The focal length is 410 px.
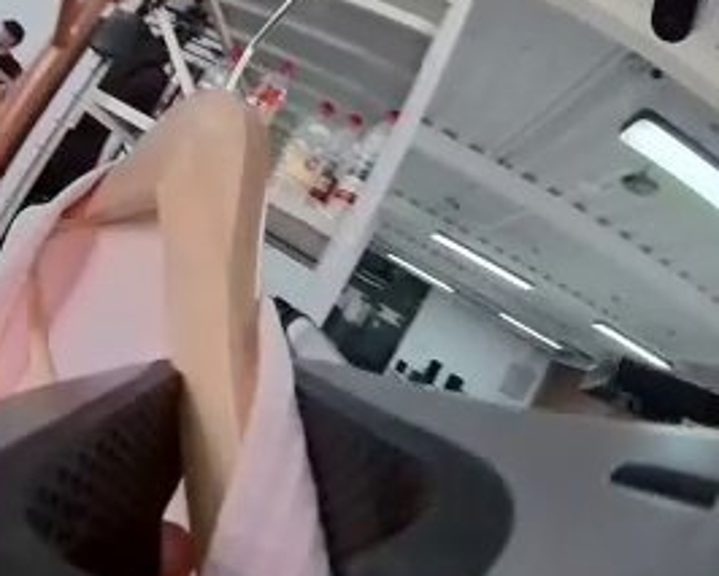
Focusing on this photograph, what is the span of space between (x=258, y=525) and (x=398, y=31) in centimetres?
81.7

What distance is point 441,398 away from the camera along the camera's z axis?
9.9 centimetres

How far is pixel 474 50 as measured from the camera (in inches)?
79.74

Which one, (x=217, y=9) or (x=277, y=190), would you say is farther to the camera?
(x=217, y=9)

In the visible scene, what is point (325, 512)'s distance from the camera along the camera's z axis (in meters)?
0.111

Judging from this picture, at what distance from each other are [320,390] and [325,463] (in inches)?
0.76

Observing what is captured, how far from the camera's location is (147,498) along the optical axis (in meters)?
0.100

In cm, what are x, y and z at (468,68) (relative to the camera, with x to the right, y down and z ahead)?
(69.4, -120.1, 219.9)

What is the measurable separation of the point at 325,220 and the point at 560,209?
3.004 m

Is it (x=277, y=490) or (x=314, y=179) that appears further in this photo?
(x=314, y=179)

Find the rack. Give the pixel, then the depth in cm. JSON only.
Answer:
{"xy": [6, 190], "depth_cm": 53.4}

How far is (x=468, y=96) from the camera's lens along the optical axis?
245.6cm

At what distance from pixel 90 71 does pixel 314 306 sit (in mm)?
577

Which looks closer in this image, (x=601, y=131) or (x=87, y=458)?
(x=87, y=458)

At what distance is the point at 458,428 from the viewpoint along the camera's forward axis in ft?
0.282

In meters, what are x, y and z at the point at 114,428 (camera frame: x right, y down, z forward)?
(-0.050, 0.034, 0.080)

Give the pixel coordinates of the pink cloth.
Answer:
[277, 544]

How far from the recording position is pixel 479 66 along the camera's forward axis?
2.139m

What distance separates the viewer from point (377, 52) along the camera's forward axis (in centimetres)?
79.9
